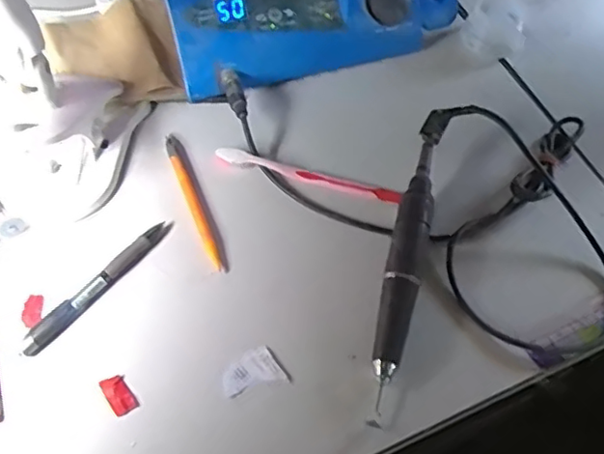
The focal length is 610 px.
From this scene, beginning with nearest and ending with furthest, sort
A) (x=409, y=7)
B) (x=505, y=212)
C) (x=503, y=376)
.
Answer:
(x=503, y=376) → (x=505, y=212) → (x=409, y=7)

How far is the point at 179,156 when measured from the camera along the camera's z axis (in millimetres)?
495

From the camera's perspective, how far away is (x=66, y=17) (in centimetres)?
56.6

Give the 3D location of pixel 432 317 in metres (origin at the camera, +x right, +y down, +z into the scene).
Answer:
(0.092, 0.063, 0.427)

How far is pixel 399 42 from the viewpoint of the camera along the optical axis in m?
0.536

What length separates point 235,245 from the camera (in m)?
0.463

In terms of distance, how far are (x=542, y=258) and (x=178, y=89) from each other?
325 mm

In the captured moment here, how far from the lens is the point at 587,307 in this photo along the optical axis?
43.6cm

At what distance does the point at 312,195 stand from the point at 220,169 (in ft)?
0.253

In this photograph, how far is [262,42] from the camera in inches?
19.67

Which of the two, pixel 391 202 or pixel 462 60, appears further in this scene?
pixel 462 60

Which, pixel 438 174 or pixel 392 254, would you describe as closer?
pixel 392 254

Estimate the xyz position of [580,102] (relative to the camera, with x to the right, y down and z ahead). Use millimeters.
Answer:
(234, -104, 511)

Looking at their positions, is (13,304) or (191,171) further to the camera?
(191,171)

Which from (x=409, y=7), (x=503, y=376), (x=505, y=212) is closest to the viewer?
(x=503, y=376)

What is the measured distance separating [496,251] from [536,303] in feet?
0.154

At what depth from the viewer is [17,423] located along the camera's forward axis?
0.407 m

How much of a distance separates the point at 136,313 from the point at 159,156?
5.08 inches

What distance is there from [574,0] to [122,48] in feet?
1.390

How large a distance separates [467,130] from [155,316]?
0.940ft

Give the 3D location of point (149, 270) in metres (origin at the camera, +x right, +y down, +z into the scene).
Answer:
(-0.114, 0.033, 0.452)

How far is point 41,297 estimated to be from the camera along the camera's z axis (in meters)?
0.447

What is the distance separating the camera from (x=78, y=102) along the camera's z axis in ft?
1.513
